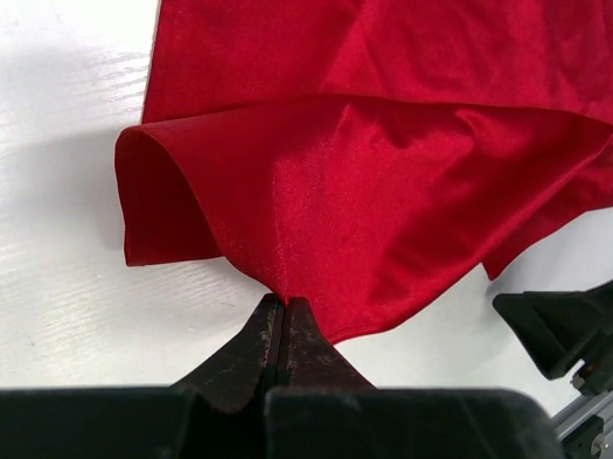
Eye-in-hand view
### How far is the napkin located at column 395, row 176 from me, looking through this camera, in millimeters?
Approx. 292 mm.

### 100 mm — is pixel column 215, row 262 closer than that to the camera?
No.

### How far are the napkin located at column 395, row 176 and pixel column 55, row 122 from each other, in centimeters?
Approx. 19.0 cm.

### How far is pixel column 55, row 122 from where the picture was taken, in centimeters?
Approx. 19.8 cm.

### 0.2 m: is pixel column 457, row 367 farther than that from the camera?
Yes.

